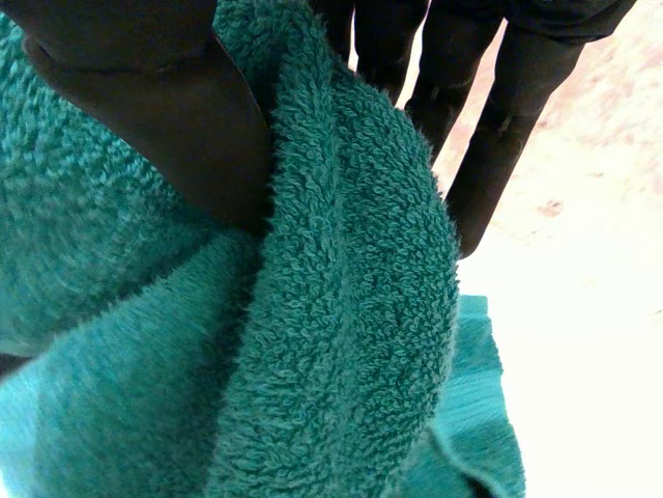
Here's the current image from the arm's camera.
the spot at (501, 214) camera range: 25.6 inches.
